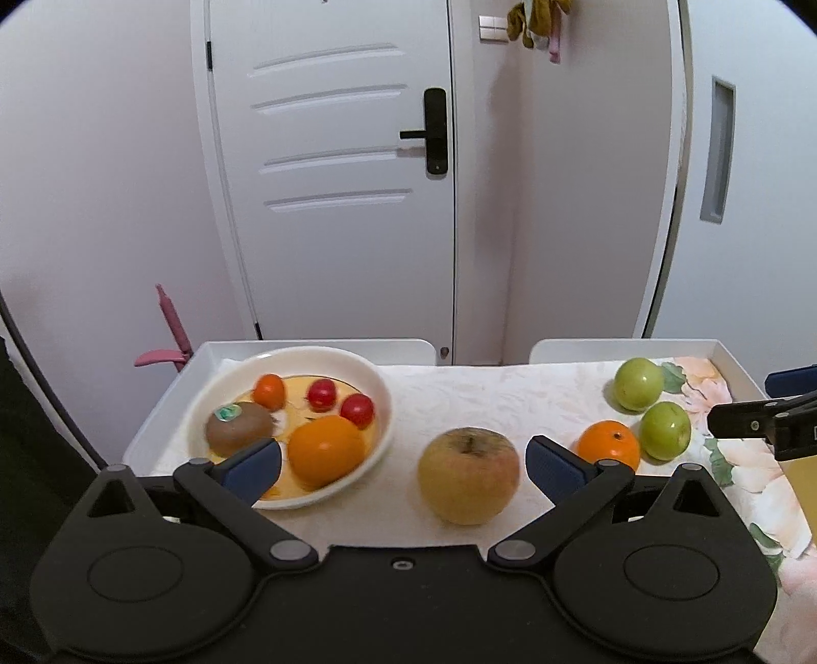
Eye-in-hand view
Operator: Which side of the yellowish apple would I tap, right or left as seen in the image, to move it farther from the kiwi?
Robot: Left
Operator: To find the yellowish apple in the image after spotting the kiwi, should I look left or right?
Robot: Right
